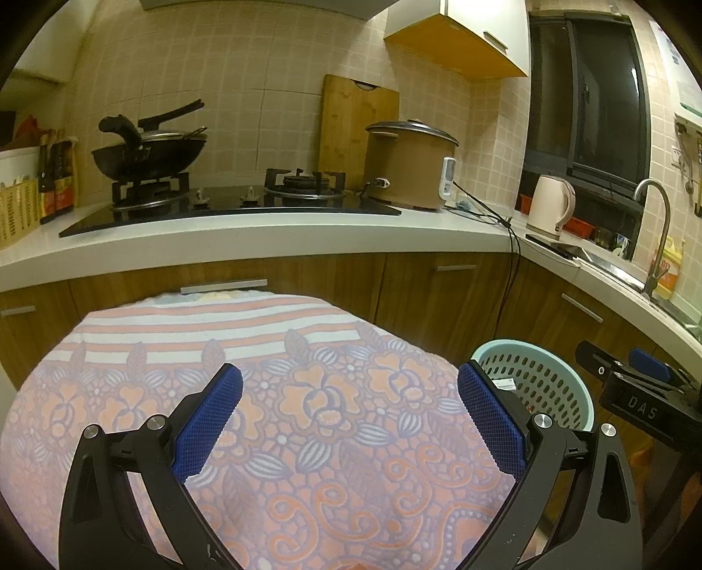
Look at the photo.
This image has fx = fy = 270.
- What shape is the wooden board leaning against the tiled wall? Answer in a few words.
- Roughly rectangular
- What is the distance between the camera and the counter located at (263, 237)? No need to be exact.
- 380 mm
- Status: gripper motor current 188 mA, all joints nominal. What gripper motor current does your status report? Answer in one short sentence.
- The gripper motor current is 188 mA.
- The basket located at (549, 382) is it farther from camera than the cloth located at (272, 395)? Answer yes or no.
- yes
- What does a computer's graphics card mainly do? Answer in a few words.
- Renders images for display
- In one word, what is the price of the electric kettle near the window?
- Unknown
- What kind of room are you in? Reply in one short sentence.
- I am in a kitchen.
